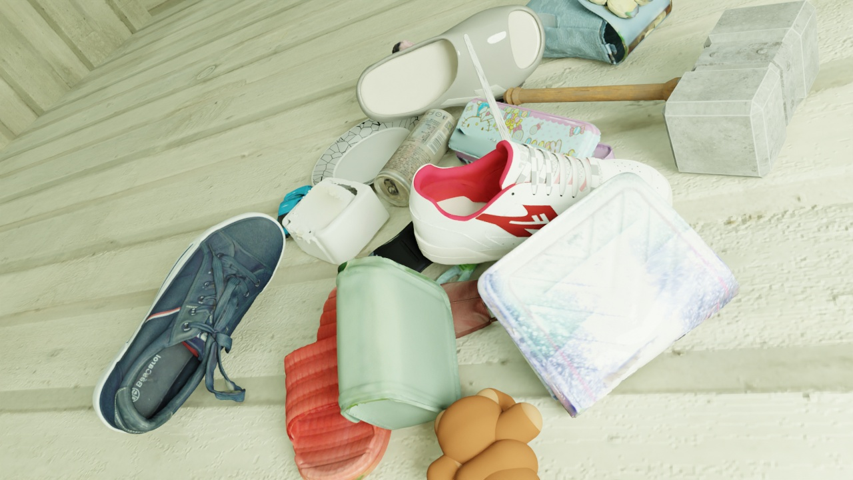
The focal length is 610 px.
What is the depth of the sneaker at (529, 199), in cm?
54.5
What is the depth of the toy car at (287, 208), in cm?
85.7
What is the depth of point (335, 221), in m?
0.707
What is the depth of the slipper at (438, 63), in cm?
79.4
